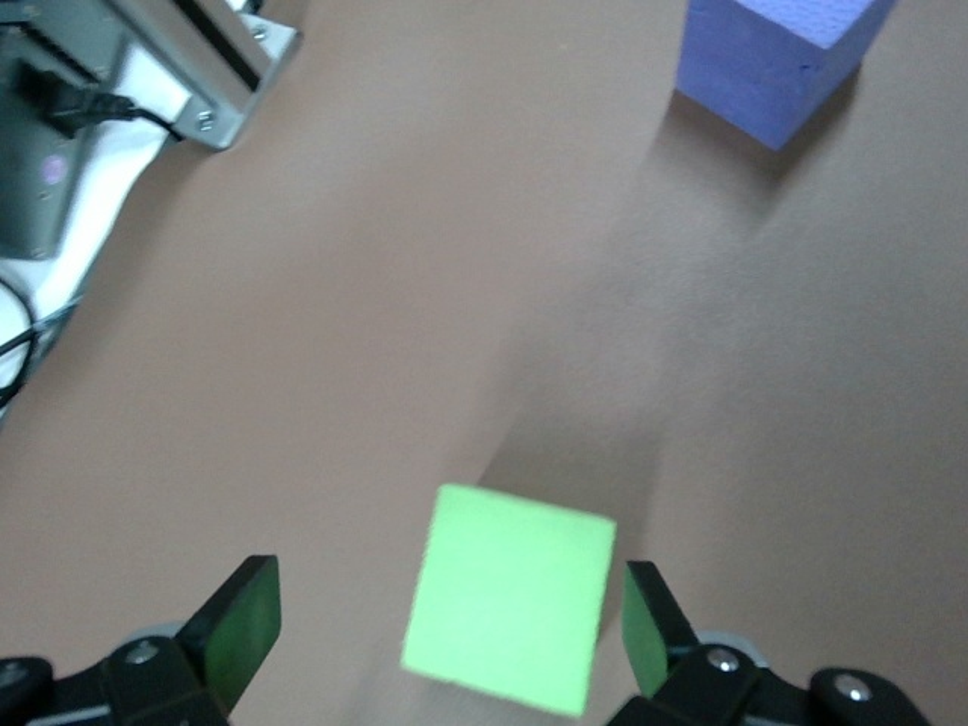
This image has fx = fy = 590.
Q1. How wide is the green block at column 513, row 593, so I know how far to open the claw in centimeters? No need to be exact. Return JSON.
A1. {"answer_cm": 6}

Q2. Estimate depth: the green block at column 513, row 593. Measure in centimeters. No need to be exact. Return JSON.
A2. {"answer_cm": 19}

